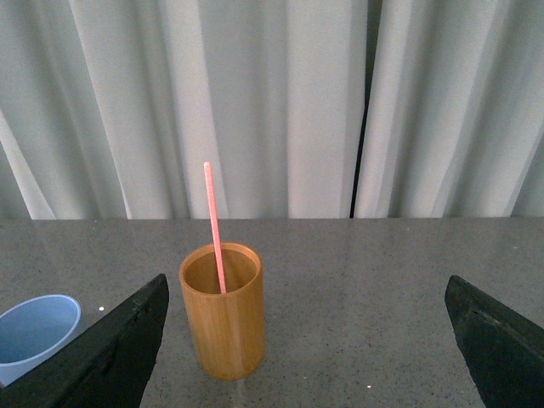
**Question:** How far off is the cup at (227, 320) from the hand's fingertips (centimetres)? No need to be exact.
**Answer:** roughly 24 centimeters

